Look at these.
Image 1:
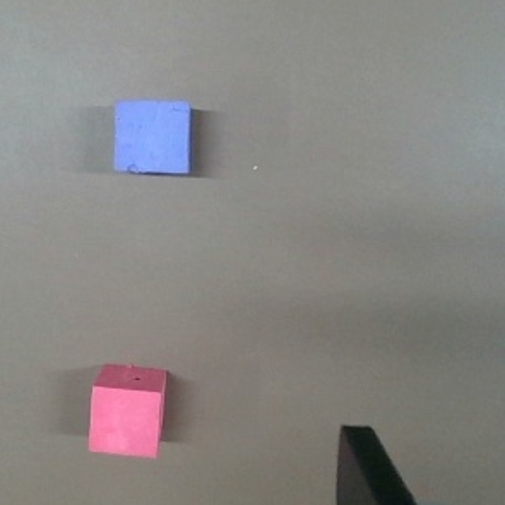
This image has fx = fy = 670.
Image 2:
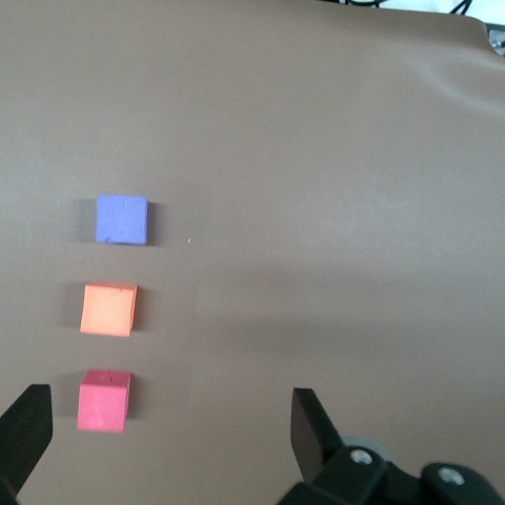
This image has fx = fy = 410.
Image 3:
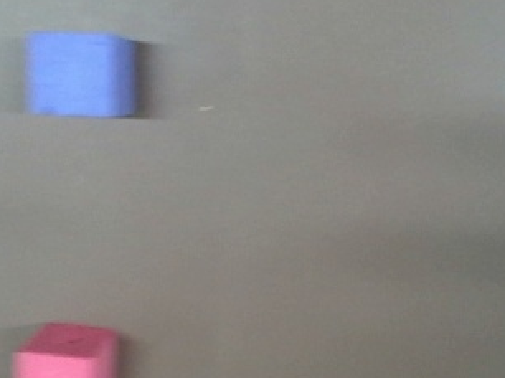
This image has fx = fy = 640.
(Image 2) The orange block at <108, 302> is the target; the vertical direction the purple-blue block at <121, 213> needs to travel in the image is down.
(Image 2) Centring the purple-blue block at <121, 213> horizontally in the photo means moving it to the right.
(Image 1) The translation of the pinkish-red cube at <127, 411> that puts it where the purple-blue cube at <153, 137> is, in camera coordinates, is 2.3 centimeters right, 23.1 centimeters up and 2.1 centimeters back.
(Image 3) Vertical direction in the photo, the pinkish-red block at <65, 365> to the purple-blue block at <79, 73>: up.
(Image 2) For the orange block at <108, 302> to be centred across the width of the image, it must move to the right.
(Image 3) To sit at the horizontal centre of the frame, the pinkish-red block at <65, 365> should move right.
